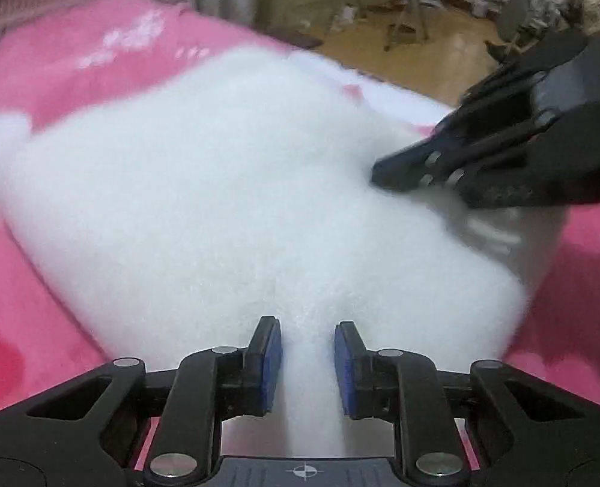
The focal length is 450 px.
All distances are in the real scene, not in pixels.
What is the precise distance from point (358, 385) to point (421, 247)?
0.11 metres

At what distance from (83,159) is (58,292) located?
0.265 ft

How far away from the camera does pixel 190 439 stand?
6.9cm

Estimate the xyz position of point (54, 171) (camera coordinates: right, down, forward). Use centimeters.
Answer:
(-14.4, -4.1, 23.2)

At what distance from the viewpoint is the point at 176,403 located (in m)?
0.08

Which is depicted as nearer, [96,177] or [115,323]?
[115,323]

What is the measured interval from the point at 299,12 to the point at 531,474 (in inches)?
87.47

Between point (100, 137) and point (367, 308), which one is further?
point (100, 137)

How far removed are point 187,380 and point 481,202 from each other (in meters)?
0.15

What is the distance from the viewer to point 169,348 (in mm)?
160

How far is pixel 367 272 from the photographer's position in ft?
0.59

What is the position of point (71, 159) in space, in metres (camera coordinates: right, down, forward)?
(-0.135, -0.049, 0.238)

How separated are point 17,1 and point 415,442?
2.421 feet

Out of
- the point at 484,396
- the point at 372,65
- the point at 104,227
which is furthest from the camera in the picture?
the point at 372,65

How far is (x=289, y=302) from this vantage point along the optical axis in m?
0.16

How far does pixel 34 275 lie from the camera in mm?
238

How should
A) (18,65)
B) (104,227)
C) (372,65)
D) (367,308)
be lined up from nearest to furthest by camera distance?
(367,308) → (104,227) → (18,65) → (372,65)

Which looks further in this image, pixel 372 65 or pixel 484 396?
pixel 372 65

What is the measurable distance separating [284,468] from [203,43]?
0.55m

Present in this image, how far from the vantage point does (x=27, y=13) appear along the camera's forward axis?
1.734ft

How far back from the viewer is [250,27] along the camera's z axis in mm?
1685

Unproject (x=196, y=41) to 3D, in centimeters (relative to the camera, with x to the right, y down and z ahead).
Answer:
(-13.2, -25.6, 51.8)

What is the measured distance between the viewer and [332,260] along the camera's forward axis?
179mm
